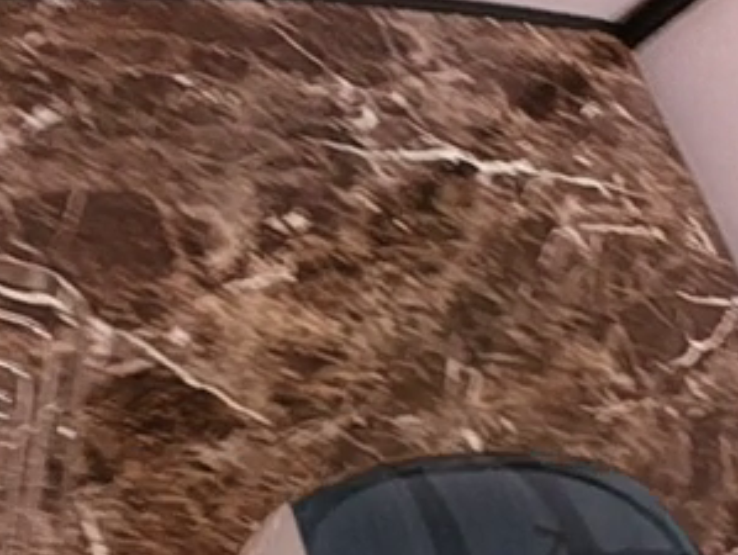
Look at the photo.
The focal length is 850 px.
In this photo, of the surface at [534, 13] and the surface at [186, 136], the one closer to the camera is the surface at [186, 136].
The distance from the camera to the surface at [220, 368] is 0.42 m.
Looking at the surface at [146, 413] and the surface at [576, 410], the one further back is the surface at [576, 410].
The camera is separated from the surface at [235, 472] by 0.40 m.
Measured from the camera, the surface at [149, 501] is 0.37 m away.
